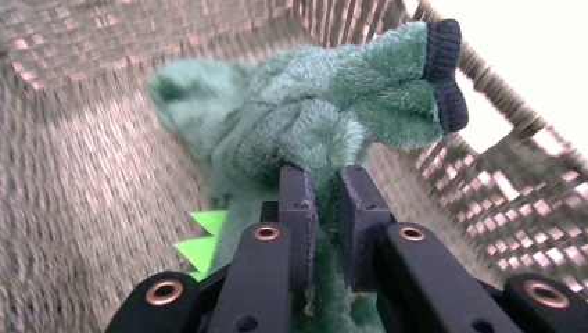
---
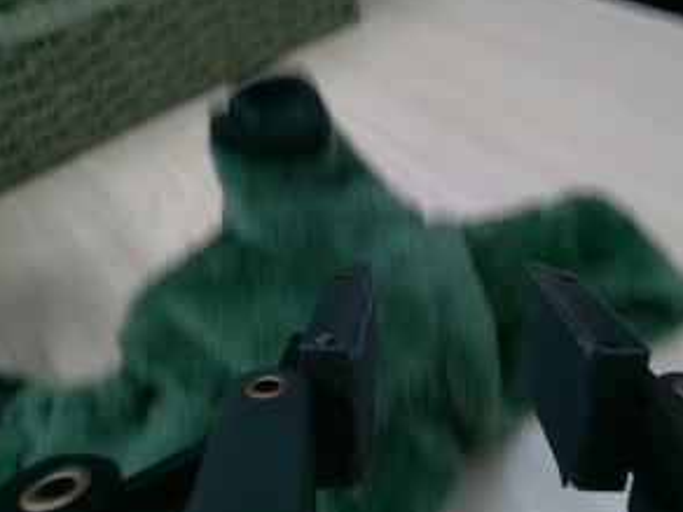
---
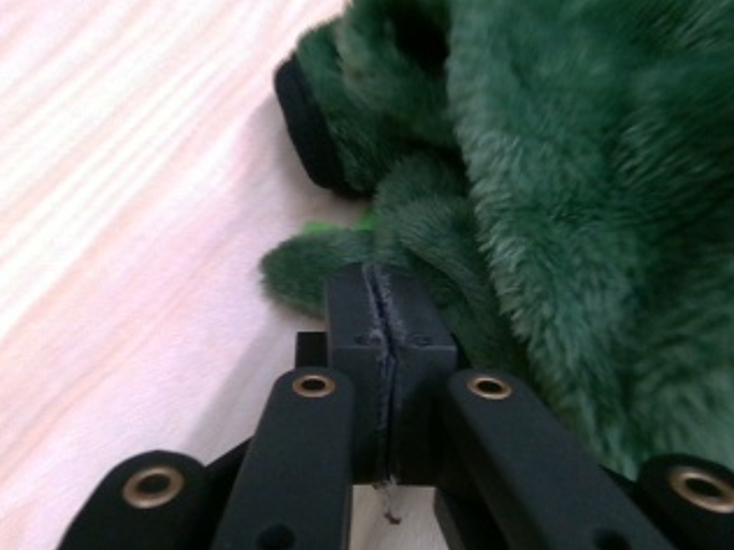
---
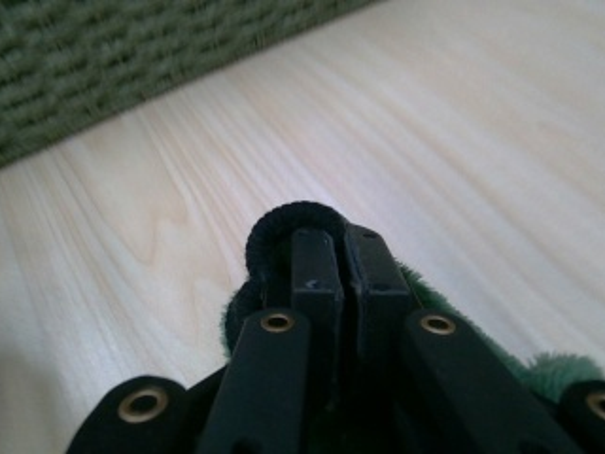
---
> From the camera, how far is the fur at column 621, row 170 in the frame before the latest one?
11.3 cm
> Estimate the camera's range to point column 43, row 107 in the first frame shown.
25.5 cm
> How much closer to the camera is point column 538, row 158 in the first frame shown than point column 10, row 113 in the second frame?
15.8 cm
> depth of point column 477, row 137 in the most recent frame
19.4 cm
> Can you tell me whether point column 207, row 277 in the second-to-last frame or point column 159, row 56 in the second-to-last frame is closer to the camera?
Point column 207, row 277 in the second-to-last frame
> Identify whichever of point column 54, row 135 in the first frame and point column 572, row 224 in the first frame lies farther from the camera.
Point column 54, row 135 in the first frame
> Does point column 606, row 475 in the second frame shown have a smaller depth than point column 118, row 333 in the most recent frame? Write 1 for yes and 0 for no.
1
